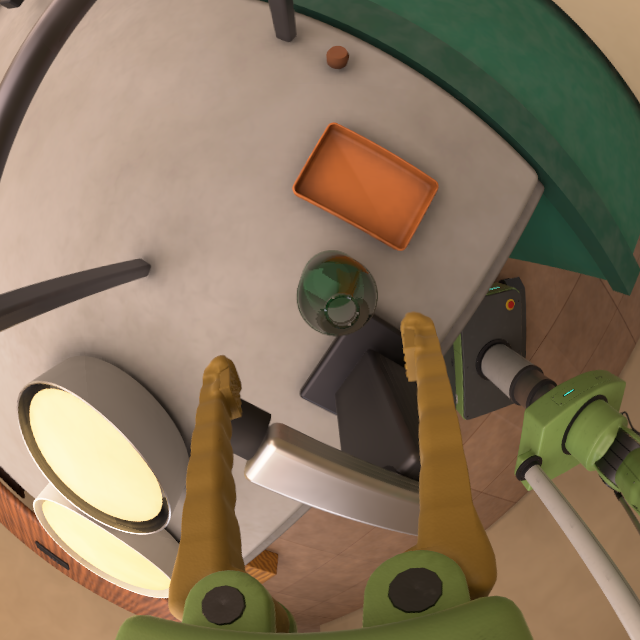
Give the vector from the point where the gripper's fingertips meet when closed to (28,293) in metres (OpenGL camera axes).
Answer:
(-0.279, 0.045, -0.019)

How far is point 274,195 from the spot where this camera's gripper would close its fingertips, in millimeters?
319

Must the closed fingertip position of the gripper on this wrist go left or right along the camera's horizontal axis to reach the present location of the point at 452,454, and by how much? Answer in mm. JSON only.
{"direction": "right", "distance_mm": 35}

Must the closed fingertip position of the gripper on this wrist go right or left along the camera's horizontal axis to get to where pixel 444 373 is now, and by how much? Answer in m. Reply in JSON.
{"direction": "right", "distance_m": 0.048}

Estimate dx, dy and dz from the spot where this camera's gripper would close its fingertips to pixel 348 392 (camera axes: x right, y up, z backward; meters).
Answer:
(0.042, -0.084, -0.247)

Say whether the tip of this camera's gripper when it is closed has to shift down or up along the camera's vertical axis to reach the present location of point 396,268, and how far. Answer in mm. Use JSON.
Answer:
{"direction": "up", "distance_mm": 98}

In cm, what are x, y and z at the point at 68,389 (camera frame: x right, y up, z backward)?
(-40.7, -11.2, -35.9)

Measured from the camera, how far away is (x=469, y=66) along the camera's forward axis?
33.3 cm

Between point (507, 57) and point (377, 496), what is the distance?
0.74 m

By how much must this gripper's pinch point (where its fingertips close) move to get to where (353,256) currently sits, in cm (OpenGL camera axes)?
(5.1, 11.4, -26.6)

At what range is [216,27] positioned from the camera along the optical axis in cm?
31.6

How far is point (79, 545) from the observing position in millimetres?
557

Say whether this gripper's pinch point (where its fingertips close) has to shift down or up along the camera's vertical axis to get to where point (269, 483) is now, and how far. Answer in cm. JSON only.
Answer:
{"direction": "down", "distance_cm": 9.5}

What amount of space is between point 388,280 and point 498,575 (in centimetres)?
269.3

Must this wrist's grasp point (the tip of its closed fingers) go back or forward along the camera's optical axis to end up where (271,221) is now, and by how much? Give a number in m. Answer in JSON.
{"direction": "forward", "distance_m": 0.249}

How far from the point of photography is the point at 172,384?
19.52 inches

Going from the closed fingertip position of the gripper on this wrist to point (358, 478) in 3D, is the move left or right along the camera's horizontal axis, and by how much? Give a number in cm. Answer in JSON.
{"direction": "right", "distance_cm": 2.8}

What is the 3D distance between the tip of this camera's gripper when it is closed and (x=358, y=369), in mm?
272

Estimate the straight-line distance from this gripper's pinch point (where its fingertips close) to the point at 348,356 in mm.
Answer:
289

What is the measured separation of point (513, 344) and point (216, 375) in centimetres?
135.4
